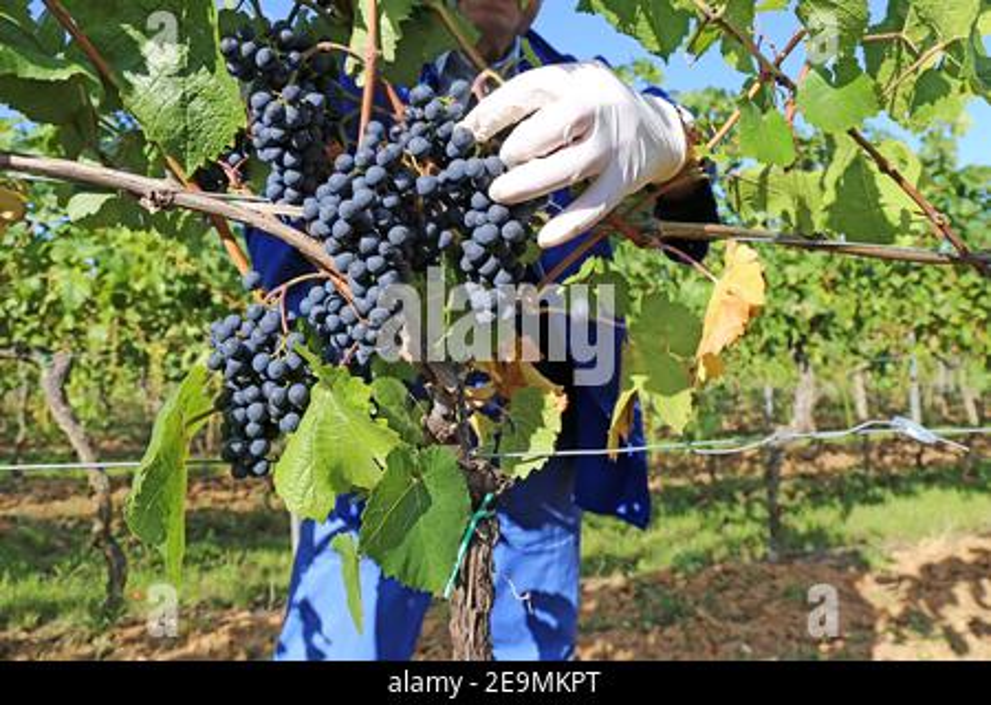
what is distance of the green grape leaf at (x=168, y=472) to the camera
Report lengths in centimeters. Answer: 98.6 cm.
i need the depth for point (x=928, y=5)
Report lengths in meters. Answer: 1.066 m.
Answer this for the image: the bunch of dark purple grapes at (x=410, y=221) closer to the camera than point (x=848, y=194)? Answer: Yes.
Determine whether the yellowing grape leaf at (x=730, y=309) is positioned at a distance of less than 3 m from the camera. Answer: Yes.
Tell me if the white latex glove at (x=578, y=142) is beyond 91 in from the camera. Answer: No.
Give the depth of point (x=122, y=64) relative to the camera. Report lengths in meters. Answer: 0.983 m.
